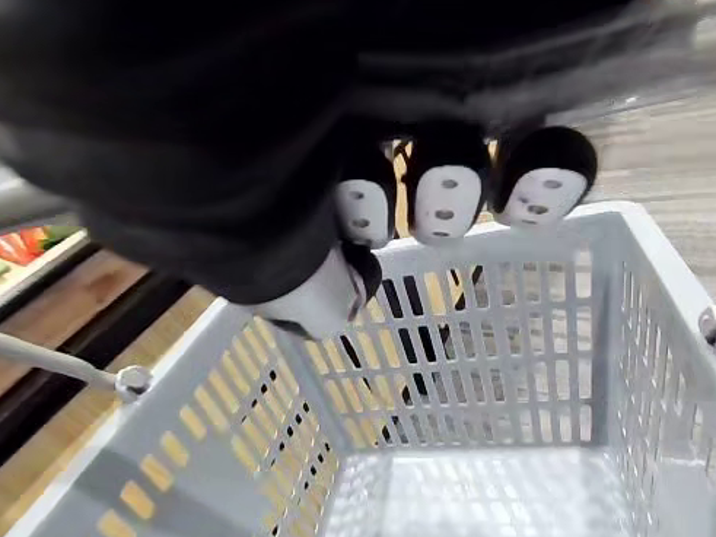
Quick one: depth of pixel (197, 402)? Roughly is fine. Reply in plain English.
From the lens, pixel (197, 402) is about 255 millimeters away.
How far is pixel (215, 464) from me, looking through this camera? Roughly is fine. Reply in plain English.
Looking through the camera, pixel (215, 464) is about 261 millimeters away.
i need the depth for pixel (425, 451)
Roughly is fine. Reply in plain English.
From where the picture was taken, pixel (425, 451) is about 377 millimeters away.
how far away is pixel (146, 404) from the camera in this shot
Roughly is fine. Reply in plain English.
From the viewpoint of this photo, pixel (146, 404) is 228 millimeters away.
How far into the scene is pixel (649, 320), counting from the camera? Roughly is fine. Reply in plain English.
Pixel (649, 320) is at a depth of 210 millimeters.
For pixel (560, 396) and pixel (651, 94), how much farther from the camera is the first? Roughly is fine. Reply in plain English.
Seen from the camera, pixel (560, 396) lies further off than pixel (651, 94) by about 257 millimeters.
How far is it from pixel (649, 320) over to pixel (146, 404)? Roughly is fine. Reply in plain English.
Going straight from pixel (649, 320) to pixel (146, 404) covers 252 millimeters.
